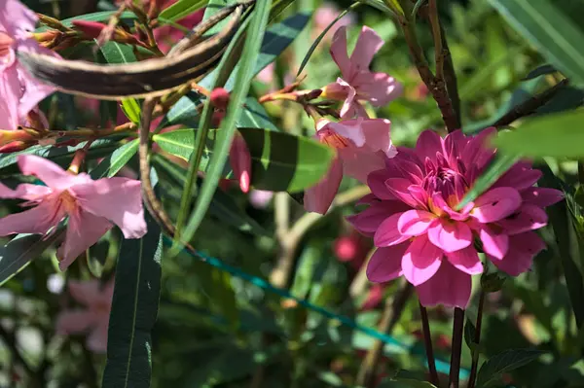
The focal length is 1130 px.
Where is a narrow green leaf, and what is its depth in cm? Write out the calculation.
Position in the image: (264, 59)
Opposite edges: (161, 125), (309, 18)
Size in pixels = sqrt((309 - 161)^2 + (125 - 18)^2) = 183 px
True size ≈ 8.0 cm
Distance from the camera = focal length * true size / size in pixels = 1130 * 8.0 / 183 = 49.4 cm
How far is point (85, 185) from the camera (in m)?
0.38
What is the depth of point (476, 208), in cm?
37.6
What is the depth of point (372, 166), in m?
0.41
